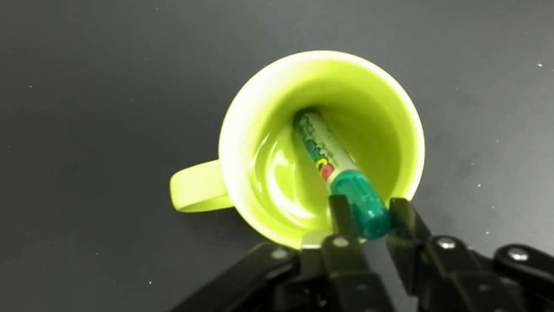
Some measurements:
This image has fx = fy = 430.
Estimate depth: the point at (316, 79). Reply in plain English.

The distance between the lens and the point at (316, 79) is 20.1 cm.

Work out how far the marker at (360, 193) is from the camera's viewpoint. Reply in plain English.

The distance between the lens and the marker at (360, 193) is 17.0 cm.

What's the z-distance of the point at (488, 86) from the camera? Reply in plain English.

The image puts the point at (488, 86) at a depth of 26.7 cm.

